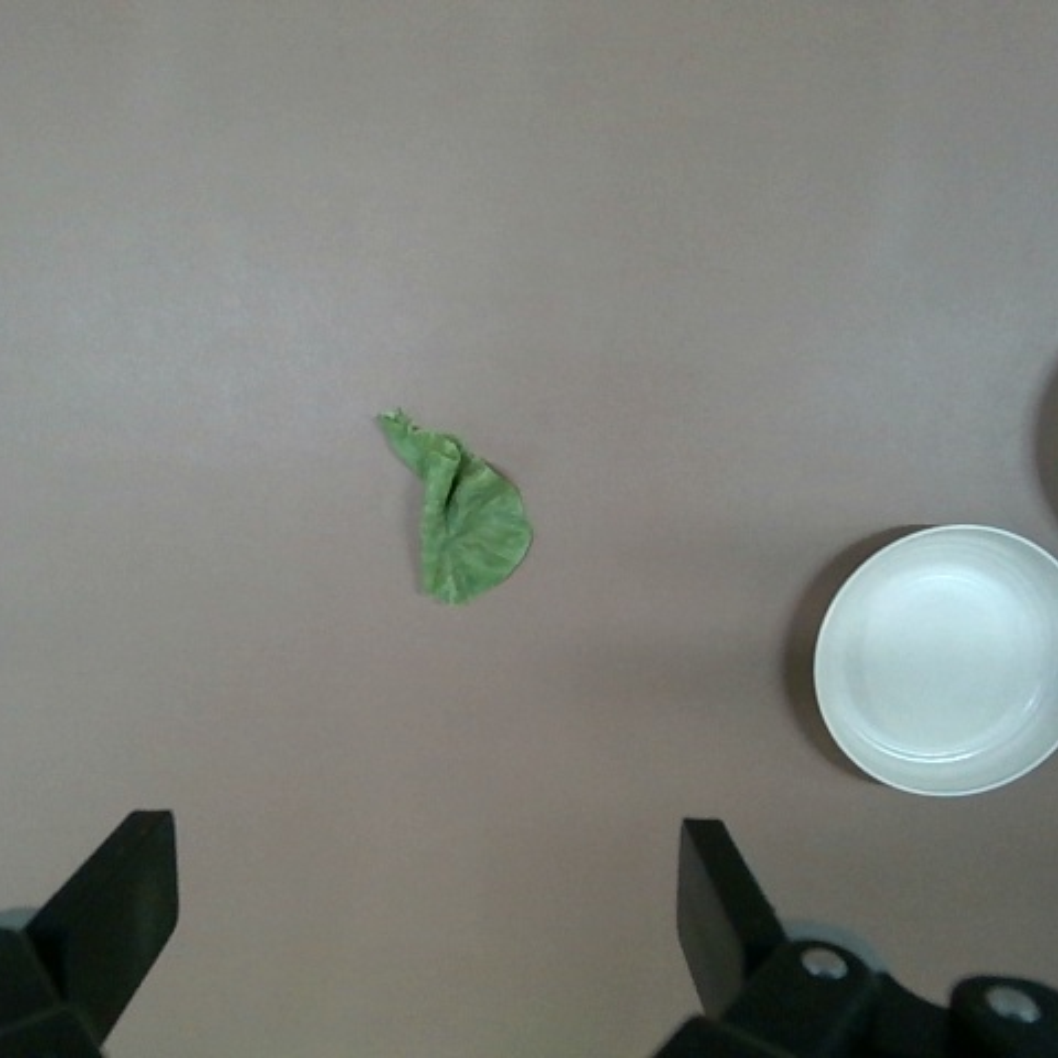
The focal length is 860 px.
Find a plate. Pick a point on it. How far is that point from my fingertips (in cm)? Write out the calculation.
Where the fingertips would meet: at (429, 861), depth ≈ 16.4 cm
Plate: at (953, 651), depth ≈ 61.6 cm
Ahead = object depth − fingertip depth = 61.6 − 16.4 = 45.2 cm
Right of the fingertips ≈ 35.2 cm
Down from the fingertips ≈ 2.0 cm
Distance = √(ahead² + right² + down²) = √(45.2² + 35.2² + 2.0²) = 57.3 cm
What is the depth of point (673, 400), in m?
0.606
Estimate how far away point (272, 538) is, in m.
0.626
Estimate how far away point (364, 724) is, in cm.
64.2
